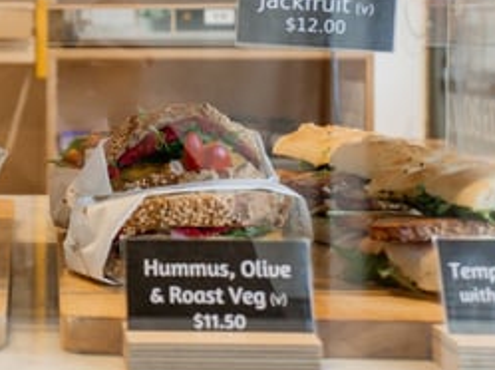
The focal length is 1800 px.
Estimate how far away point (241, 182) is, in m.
0.967
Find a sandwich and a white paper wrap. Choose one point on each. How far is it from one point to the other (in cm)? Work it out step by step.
Sandwich: pixel (462, 205), depth ≈ 92.4 cm
White paper wrap: pixel (118, 209), depth ≈ 97.3 cm
Gap in the image plane ≈ 17.4 cm
Depth gap = 97.3 - 92.4 = 4.9 cm
Total distance = √(gap in the image plane² + depth gap²) = √(17.4² + 4.9²) = 18.1 cm
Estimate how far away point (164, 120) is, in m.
1.044
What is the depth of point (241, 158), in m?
1.004
